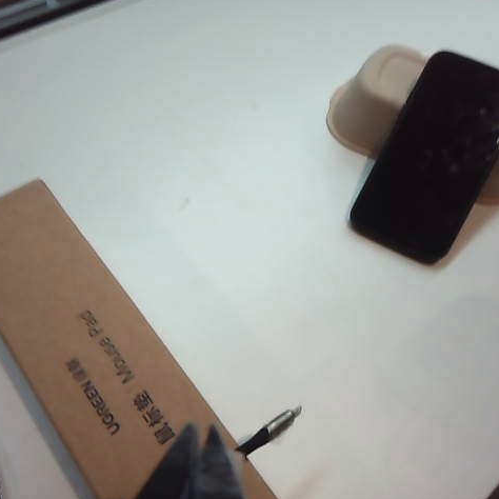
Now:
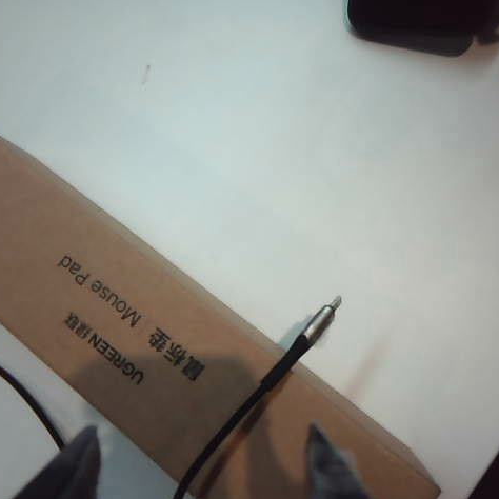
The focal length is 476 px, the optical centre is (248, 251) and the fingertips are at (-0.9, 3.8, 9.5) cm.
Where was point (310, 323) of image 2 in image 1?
[273, 420]
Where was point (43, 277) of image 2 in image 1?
[62, 322]
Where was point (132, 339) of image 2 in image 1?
[119, 394]
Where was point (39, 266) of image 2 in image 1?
[62, 313]
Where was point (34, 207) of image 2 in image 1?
[75, 267]
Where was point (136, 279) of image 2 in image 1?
[139, 345]
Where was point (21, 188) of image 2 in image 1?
[70, 250]
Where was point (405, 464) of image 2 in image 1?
out of view
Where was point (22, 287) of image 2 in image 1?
[41, 326]
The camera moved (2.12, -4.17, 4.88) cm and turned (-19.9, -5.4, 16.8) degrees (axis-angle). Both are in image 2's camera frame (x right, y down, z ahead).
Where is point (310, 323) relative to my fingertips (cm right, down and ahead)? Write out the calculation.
In image 1: (273, 420)
Lens distortion: small
With the camera's turn undone = (273, 420) rotated by (19.9, 5.4, -16.8) degrees = (338, 231)
Parallax in y = 231 - 323 = -92 px
Pixels from centre = 231 - 251 = -20 px
Depth = (focal length × move down - pixels from centre × move ahead) / parallax = (476 × (-4.17) - (-20) × 4.88) / (-92) = (-1984.92 - (-97.6)) / (-92) = -1887.32 / (-92) = 20.5 cm
Right of the camera = (x - centre x) × depth / focal length = (310 - 248) × 20.5 / 476 = 2.7 cm
Down from the camera = (y - centre y) × depth / focal length = (323 - 251) × 20.5 / 476 = 3.1 cm
Offset = (right, down, depth) - fingertips = (2.7, 3.1, 20.5) - (-0.9, 3.8, 9.5) = (3.6, -0.7, 11.0) cm
Between the fingers? no
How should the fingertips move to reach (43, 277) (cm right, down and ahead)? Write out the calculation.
In image 1: (62, 322)
Lens distortion: small
With the camera's turn undone = (62, 322) rotated by (19.9, 5.4, -16.8) degrees = (117, 200)
Parallax in y = 200 - 277 = -77 px
Pixels from centre = 200 - 251 = -51 px
Depth = (focal length × move down - pixels from centre × move ahead) / parallax = (476 × (-4.17) - (-51) × 4.88) / (-77) = (-1984.92 - (-248.88)) / (-77) = -1736.04 / (-77) = 22.5 cm
Right of the camera = (x - centre x) × depth / focal length = (43 - 248) × 22.5 / 476 = -9.7 cm
Down from the camera = (y - centre y) × depth / focal length = (277 - 251) × 22.5 / 476 = 1.2 cm
Offset = (right, down, depth) - fingertips = (-9.7, 1.2, 22.5) - (-0.9, 3.8, 9.5) = (-8.8, -2.6, 13.0) cm
Between the fingers? no
